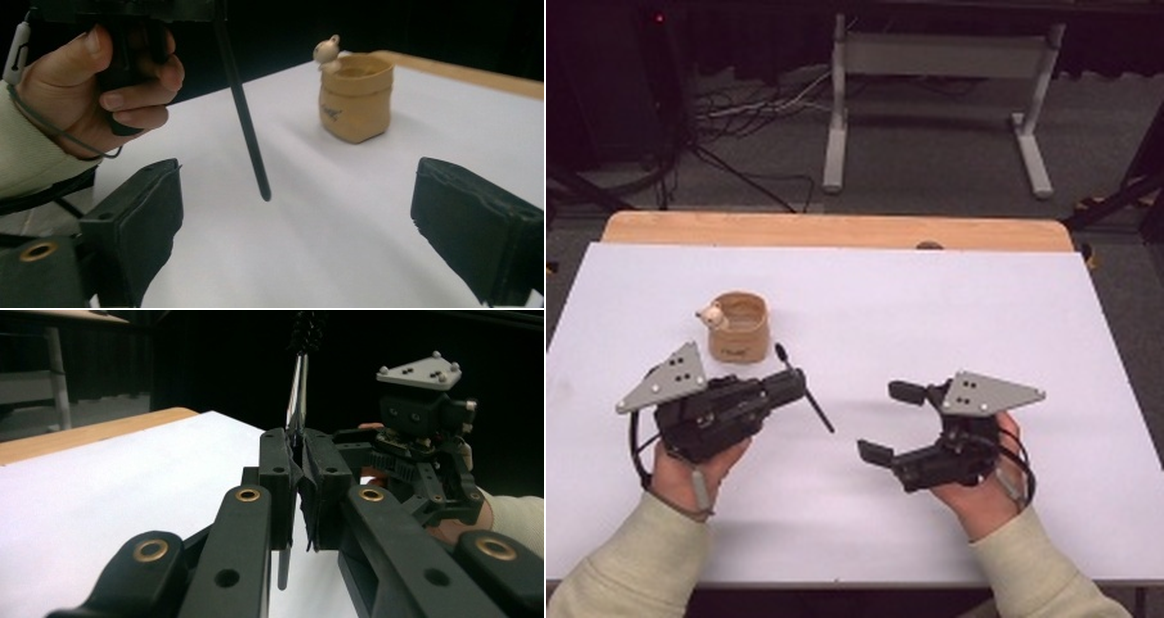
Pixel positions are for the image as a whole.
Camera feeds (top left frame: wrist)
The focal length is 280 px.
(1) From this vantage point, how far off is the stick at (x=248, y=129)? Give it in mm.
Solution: 142 millimetres.
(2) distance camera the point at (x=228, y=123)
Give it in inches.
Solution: 15.7 inches.
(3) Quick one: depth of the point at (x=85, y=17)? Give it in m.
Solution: 0.170 metres.
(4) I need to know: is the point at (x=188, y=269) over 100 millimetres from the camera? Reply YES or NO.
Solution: YES.
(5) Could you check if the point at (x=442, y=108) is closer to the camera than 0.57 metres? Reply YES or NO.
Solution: YES.
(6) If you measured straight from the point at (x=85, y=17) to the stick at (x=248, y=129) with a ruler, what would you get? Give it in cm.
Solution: 12.8 centimetres.
